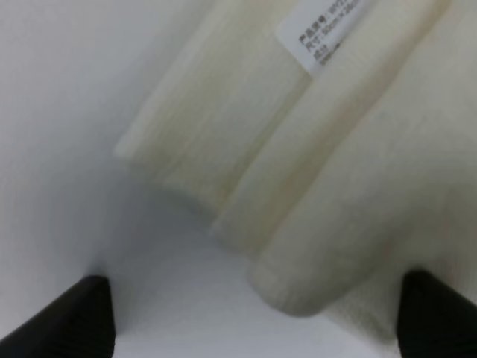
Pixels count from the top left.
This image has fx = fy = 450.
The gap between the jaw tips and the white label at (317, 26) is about 7 cm.
